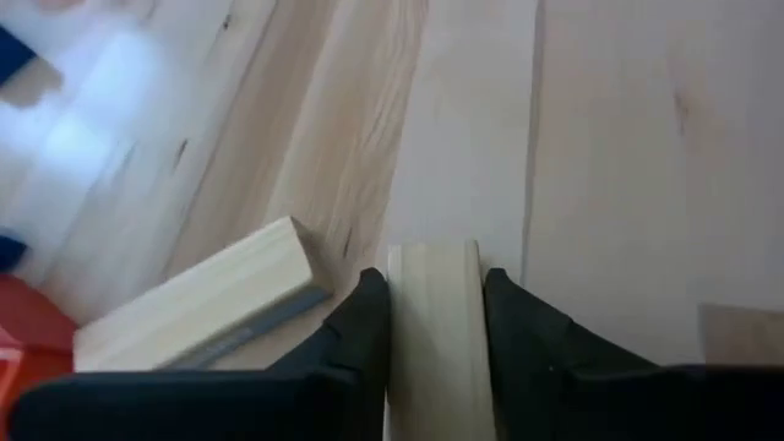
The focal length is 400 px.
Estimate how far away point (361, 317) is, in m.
0.08
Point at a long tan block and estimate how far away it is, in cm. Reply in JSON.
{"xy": [257, 283], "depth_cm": 10.3}
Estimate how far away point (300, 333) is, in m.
0.11
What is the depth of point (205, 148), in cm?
14.5
